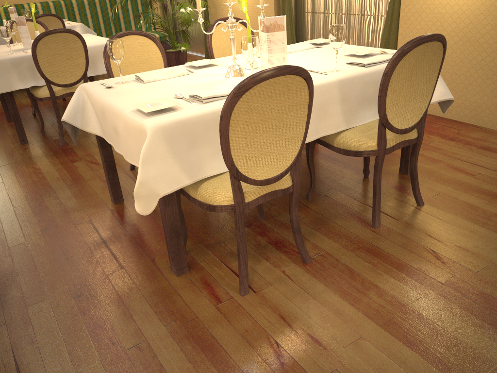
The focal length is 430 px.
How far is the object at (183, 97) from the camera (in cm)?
195.0
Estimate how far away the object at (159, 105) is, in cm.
183.7
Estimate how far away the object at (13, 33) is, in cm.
422.9
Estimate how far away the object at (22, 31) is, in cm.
394.2
